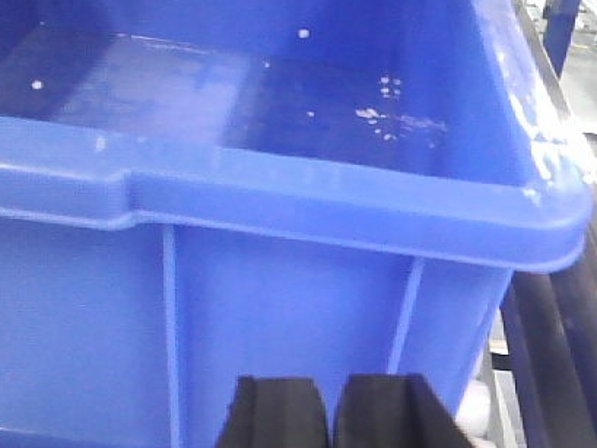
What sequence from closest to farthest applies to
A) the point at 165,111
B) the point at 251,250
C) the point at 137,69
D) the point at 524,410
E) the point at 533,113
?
the point at 251,250 → the point at 533,113 → the point at 524,410 → the point at 165,111 → the point at 137,69

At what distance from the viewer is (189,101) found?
55.9cm

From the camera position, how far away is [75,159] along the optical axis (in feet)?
0.586

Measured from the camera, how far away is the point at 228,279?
207 mm

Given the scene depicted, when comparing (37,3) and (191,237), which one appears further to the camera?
(37,3)

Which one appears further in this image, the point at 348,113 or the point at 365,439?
the point at 348,113

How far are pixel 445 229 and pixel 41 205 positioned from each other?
3.85 inches

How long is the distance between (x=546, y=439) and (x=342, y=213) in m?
0.264

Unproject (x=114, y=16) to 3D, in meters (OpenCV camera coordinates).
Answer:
(-0.157, -0.178, 0.634)

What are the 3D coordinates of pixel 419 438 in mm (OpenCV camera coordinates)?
(16, 28, 95)

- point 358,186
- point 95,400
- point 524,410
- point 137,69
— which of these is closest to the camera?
point 358,186

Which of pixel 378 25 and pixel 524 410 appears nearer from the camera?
pixel 524 410

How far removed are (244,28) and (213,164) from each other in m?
0.474

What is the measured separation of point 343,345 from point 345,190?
6.2cm

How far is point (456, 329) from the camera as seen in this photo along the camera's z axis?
0.210 metres

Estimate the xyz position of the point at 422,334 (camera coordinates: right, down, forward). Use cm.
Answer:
(3.7, 3.3, 21.3)

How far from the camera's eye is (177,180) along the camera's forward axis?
6.93 inches

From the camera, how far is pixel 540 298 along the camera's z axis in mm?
434

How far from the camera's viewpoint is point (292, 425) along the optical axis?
0.325ft

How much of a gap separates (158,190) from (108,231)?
0.088 ft

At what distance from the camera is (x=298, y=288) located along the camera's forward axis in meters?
0.206

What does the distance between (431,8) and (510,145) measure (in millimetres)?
249

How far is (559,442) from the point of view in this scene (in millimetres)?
370
